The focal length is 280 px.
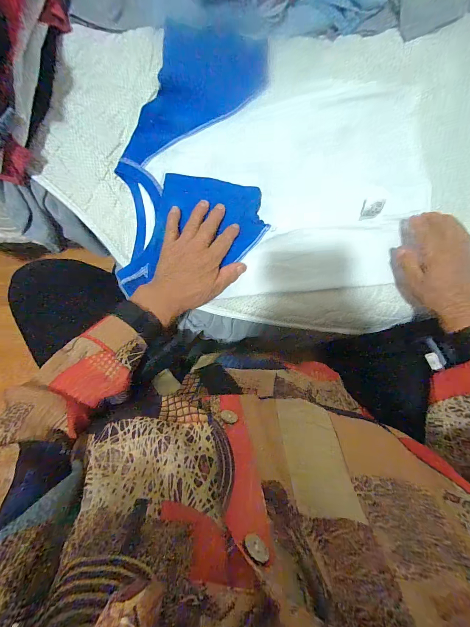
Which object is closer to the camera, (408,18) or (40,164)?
(40,164)

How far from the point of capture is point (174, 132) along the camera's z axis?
0.398 metres

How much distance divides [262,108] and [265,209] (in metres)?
0.149

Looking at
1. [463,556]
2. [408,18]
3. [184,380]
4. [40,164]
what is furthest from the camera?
[408,18]

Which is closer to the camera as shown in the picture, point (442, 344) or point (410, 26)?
point (442, 344)

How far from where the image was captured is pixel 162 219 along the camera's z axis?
15.11 inches

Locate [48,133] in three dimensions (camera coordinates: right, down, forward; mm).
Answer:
(-265, -256, 391)

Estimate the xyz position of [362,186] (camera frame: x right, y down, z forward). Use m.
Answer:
(0.193, -0.192, 0.415)

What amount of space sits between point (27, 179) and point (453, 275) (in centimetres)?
58.3

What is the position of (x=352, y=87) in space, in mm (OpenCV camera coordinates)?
(177, -340, 414)

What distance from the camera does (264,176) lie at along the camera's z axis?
0.411m

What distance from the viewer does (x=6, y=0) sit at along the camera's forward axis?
1.036 feet

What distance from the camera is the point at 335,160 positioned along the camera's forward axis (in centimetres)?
41.1

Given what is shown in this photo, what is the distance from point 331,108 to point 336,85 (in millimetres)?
37

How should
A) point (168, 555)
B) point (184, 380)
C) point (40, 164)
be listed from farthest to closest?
1. point (40, 164)
2. point (184, 380)
3. point (168, 555)

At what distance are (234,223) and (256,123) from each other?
160mm

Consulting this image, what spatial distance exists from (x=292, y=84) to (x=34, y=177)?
39.8cm

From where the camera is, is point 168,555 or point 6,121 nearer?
point 168,555

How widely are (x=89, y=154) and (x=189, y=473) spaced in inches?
17.52

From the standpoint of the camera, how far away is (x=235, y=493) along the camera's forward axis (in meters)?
0.175

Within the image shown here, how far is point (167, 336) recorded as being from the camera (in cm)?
33.2

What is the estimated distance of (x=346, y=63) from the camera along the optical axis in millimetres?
414

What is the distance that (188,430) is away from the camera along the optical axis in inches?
8.89
